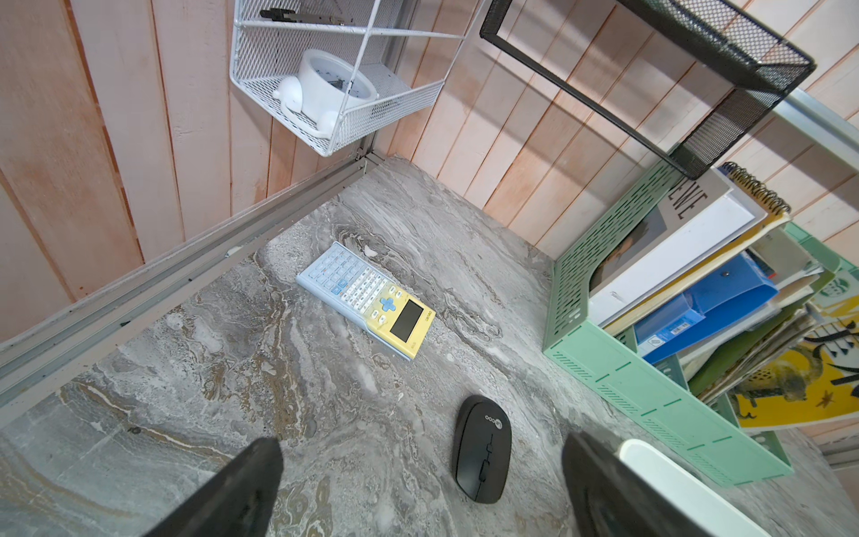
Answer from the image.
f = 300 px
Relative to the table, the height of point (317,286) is 1.5 cm.
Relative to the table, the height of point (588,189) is 14.3 cm.
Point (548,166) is 13.9 cm above the table.
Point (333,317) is 0.0 cm above the table.
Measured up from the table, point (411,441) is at 0.0 cm.
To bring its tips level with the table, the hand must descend 20.2 cm.
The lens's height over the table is 29.7 cm.
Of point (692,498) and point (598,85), point (692,498) is lower.
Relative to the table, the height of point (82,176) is 7.7 cm.
